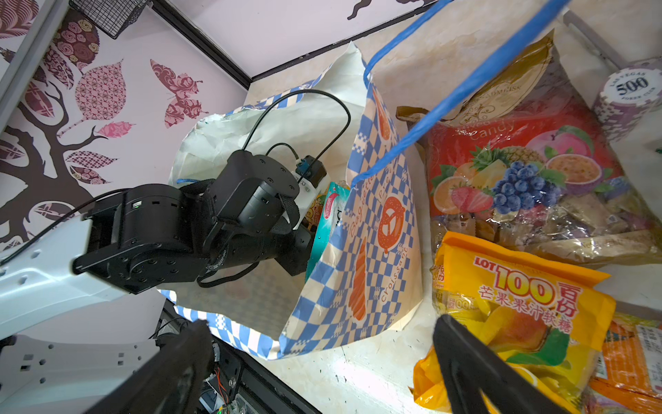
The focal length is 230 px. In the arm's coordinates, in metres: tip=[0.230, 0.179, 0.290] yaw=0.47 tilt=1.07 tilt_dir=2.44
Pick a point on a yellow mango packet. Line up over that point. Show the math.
Yellow mango packet: at (525, 301)
Where the gripper would land: (444, 322)
Error right in the picture ≈ 0.081 m
Error up in the picture ≈ 0.015 m
Picture right, in the arm's axes = (cos(yaw), sin(yaw)) = (cos(0.47), sin(0.47)) = (0.892, 0.453)
Picture up, in the arm's axes = (-sin(yaw), cos(yaw)) = (-0.453, 0.892)
Move = error right * picture right + error up * picture up = 0.081 * (0.892, 0.453) + 0.015 * (-0.453, 0.892) = (0.065, 0.050) m
New position = tip + move = (0.230, 0.179) + (0.065, 0.050) = (0.295, 0.229) m
Length of the move = sqrt(0.065^2 + 0.050^2) = 0.082 m
Lined up already (within 0.02 m)? 0.082 >= 0.02, so no
